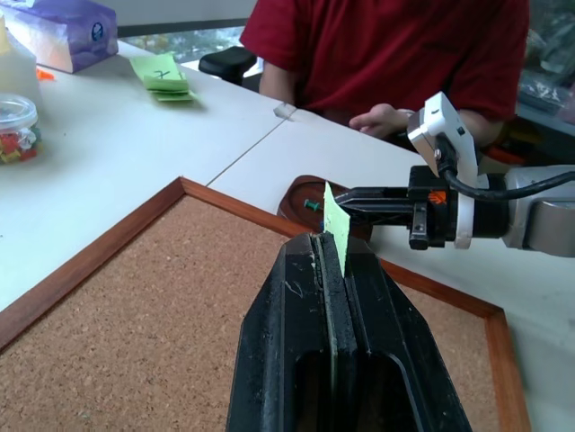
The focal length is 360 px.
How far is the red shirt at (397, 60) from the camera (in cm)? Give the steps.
True size: about 53.8 cm
Edge pixels: (264, 60), (522, 60)
Size in the image = 522 - 264 = 258 px
Distance from the camera = focal length * true size / size in the image = 360 * 53.8 / 258 = 75.1 cm
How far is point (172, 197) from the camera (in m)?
0.290
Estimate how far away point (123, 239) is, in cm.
24.0
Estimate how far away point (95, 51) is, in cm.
50.8
